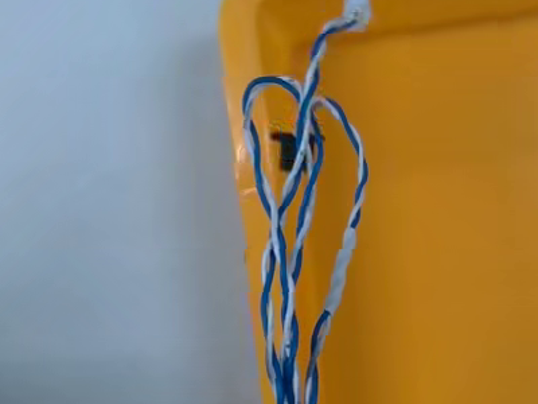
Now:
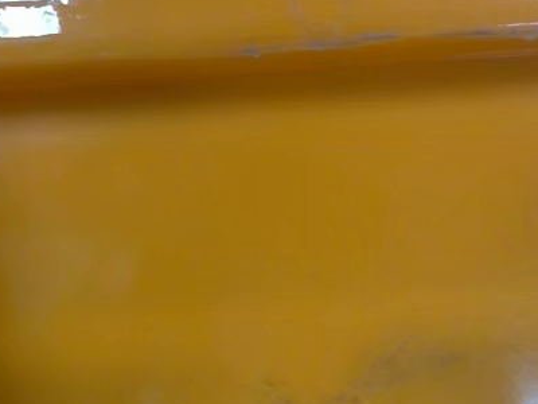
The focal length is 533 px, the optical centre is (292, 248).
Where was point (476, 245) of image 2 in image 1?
out of view
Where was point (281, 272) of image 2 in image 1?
out of view
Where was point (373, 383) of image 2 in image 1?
out of view
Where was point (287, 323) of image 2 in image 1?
out of view
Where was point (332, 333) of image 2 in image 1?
out of view
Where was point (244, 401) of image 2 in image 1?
out of view
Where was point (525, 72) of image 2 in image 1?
out of view
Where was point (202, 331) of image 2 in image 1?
out of view
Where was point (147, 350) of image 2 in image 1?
out of view
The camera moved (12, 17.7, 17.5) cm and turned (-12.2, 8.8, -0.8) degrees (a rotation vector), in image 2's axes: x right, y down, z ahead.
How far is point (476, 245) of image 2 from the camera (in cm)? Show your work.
In image 1: out of view, so can't triangulate
Depth ≈ 19.0 cm
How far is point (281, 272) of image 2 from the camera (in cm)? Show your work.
In image 1: out of view, so can't triangulate
Depth ≈ 19.3 cm
